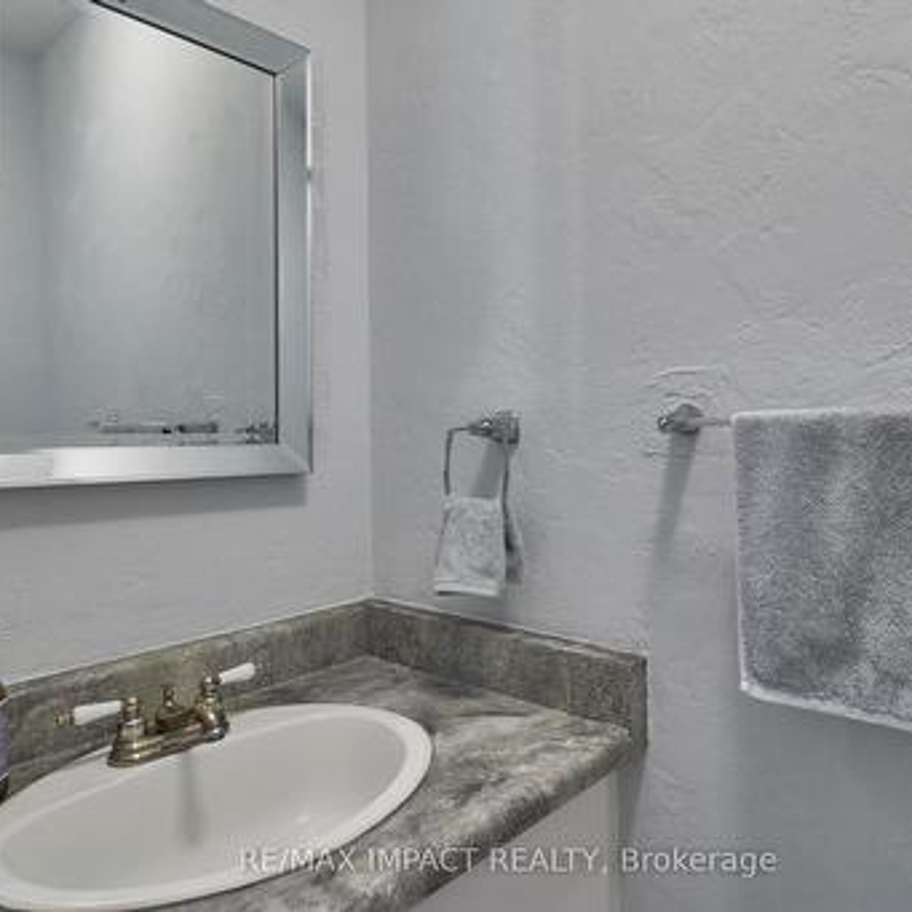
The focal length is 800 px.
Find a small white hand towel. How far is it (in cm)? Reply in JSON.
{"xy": [472, 549], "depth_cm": 101.9}
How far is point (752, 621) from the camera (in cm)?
82.5
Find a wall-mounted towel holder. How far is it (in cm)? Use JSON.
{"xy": [488, 431], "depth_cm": 106.5}
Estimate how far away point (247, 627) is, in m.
1.094
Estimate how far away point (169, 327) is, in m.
1.017
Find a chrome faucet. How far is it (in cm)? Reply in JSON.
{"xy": [164, 720], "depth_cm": 91.9}
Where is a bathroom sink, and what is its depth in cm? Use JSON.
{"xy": [196, 811], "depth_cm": 89.8}
